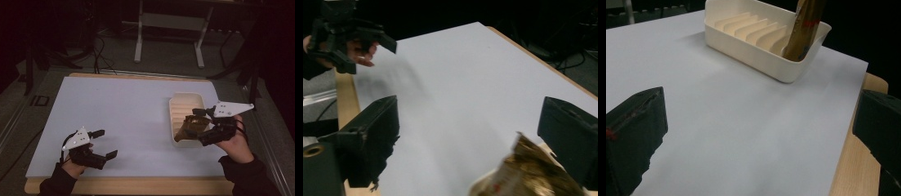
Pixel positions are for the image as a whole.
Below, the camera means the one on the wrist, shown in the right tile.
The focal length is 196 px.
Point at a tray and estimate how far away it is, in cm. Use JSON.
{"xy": [754, 39], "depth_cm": 37.3}
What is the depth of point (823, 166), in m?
0.230
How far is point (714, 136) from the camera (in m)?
0.241
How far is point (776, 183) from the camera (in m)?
0.205
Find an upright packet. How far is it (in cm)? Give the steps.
Pixel: (806, 19)
Edge pixels: (796, 16), (818, 23)
Size in the image = √((818 - 796)² + (23 - 16)²) = 23 px
Actual size ≈ 3.8 cm
Distance = focal length × actual size / size in the image = 196 × 3.8 / 23 = 32.4 cm
